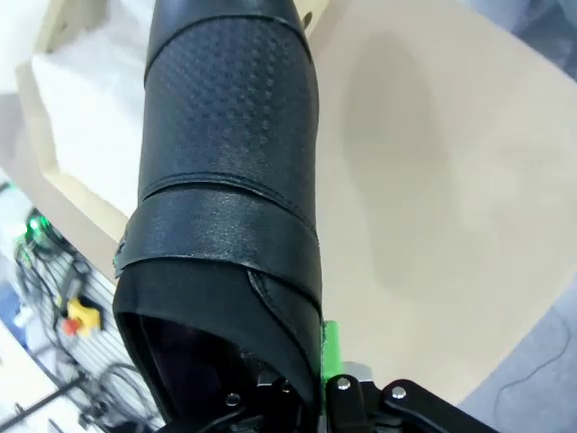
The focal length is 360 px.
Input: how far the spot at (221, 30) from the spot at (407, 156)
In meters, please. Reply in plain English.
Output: That's roughly 0.300 meters.
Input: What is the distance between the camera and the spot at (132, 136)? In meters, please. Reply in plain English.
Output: 0.342 meters.
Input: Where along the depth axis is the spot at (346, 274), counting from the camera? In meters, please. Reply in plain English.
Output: Somewhere near 0.429 meters.
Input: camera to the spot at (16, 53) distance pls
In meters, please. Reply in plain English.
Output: Somewhere near 0.495 meters.
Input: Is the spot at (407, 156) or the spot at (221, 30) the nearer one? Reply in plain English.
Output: The spot at (221, 30) is in front.
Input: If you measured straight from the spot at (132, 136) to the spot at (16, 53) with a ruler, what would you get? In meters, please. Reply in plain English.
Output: Straight line: 0.443 meters.
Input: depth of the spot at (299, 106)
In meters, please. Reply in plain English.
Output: The depth is 0.123 meters.
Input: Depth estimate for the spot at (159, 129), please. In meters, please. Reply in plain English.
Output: 0.114 meters.
